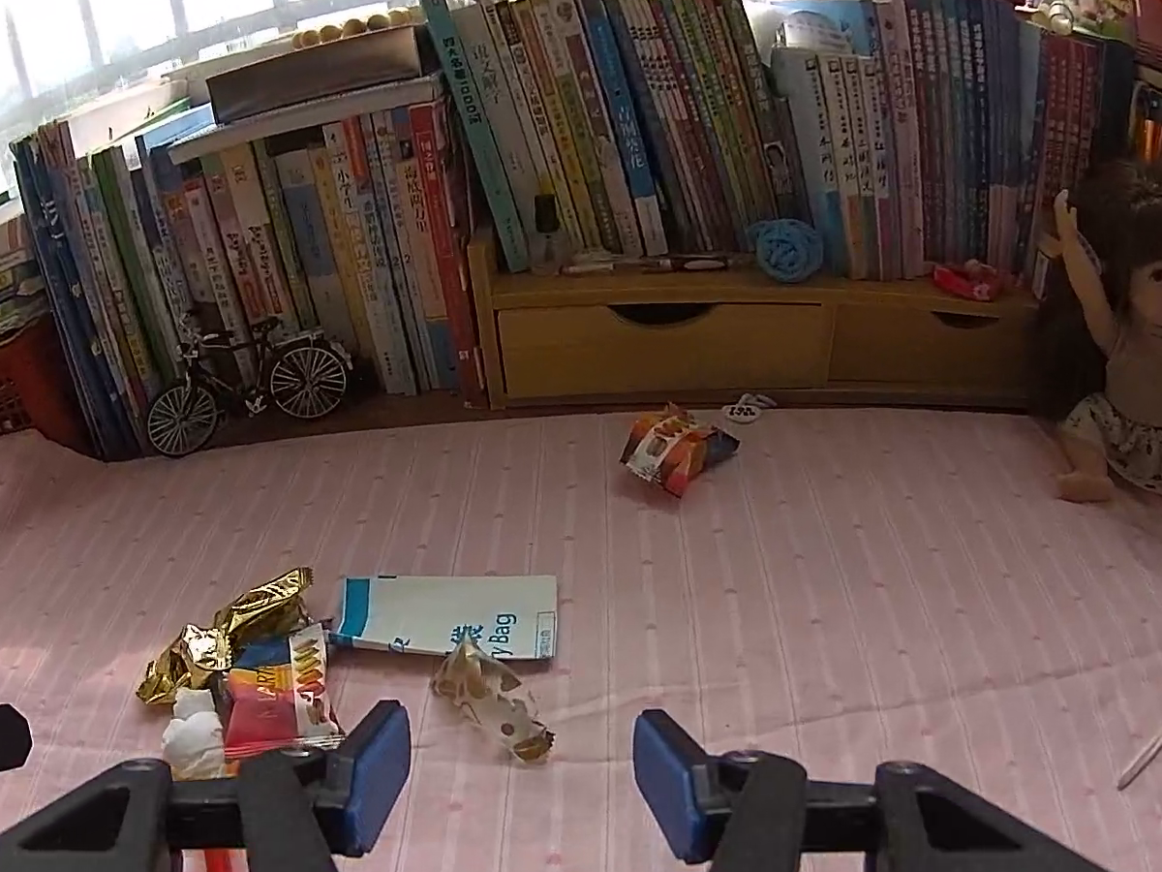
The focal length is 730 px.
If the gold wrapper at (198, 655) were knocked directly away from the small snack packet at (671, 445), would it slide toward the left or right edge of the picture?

left

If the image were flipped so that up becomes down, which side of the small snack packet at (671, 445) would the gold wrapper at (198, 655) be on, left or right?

left

